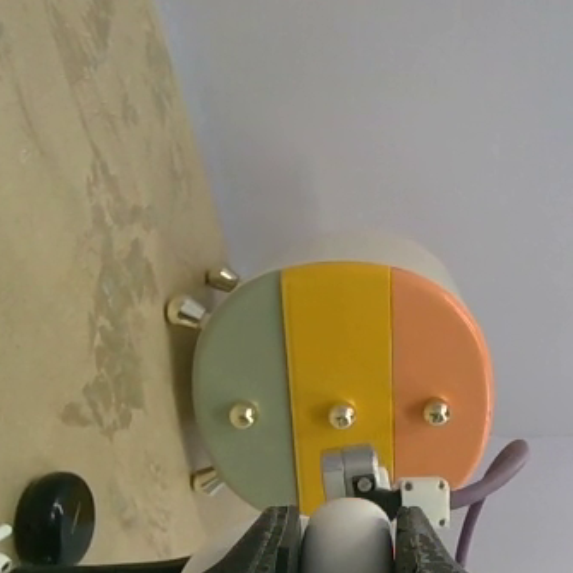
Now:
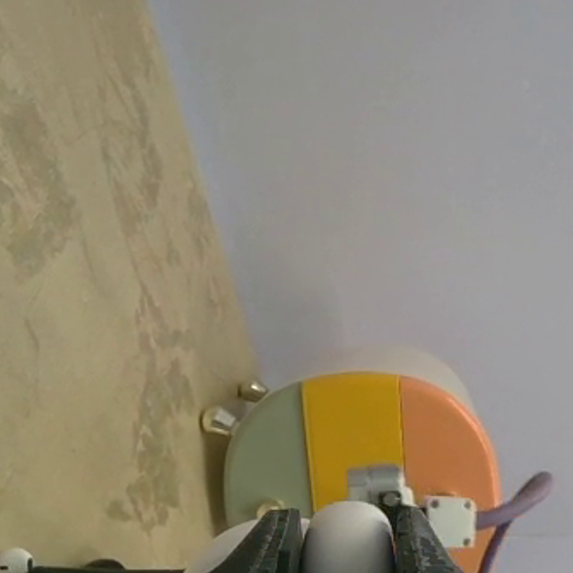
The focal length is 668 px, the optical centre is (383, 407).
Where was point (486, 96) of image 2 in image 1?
out of view
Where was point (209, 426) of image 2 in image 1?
[175, 318]
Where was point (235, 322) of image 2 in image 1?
[201, 199]
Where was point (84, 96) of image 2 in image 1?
out of view
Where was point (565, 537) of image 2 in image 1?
[539, 439]
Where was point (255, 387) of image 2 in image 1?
[225, 274]
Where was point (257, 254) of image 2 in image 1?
[226, 119]
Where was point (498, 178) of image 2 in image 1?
[507, 40]
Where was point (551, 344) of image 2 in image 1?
[547, 238]
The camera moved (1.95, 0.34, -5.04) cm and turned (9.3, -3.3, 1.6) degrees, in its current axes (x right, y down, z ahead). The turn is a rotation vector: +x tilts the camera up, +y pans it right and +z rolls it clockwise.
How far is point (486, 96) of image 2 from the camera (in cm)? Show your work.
Match in image 1: out of view, so can't triangulate
Depth ≈ 58.9 cm
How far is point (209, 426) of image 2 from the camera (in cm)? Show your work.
Match in image 1: (175, 318)
Lens distortion: small
With the camera's turn undone = (175, 318) rotated by (-9.3, 3.3, -1.6) degrees = (217, 433)
Disparity in x = 217 − 209 = 8 px, too small to triangulate
Depth ≈ 57.7 cm
